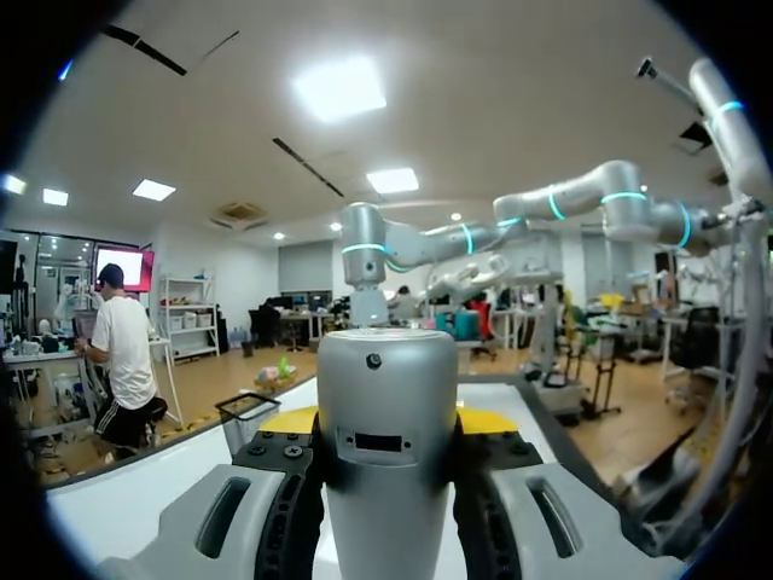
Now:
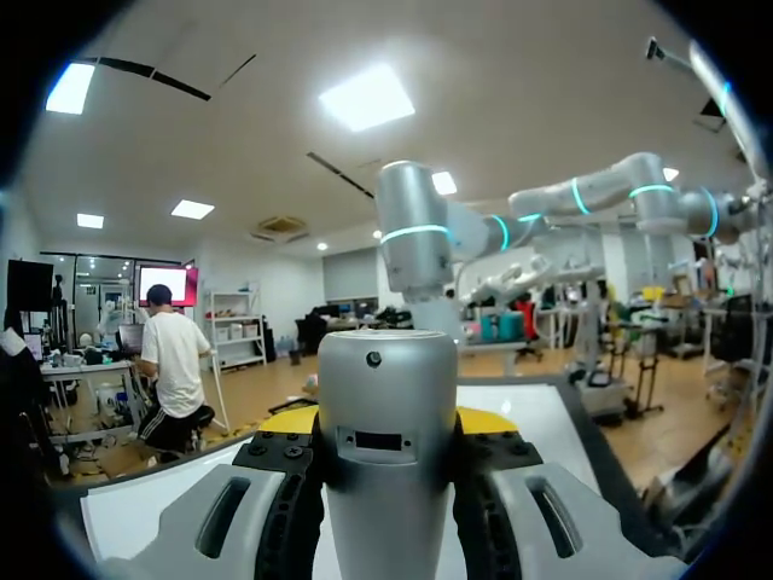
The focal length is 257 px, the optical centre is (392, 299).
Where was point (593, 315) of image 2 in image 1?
[550, 318]
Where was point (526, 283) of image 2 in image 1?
[483, 283]
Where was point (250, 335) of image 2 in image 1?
[204, 324]
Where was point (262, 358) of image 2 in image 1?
[215, 349]
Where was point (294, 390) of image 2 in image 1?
[246, 383]
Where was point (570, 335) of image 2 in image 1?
[526, 336]
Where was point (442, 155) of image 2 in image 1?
[408, 152]
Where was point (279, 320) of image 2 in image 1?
[233, 310]
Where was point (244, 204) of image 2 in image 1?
[205, 188]
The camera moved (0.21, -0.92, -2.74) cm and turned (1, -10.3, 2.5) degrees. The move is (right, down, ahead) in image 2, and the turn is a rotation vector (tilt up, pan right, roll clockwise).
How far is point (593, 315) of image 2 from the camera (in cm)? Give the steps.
Same point in image 1: (550, 318)
Lens distortion: too large to triangulate
Depth by eye ≈ 167.6 cm
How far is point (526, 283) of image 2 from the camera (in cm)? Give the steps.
Same point in image 1: (483, 283)
Lens distortion: too large to triangulate
Depth by eye ≈ 146.1 cm
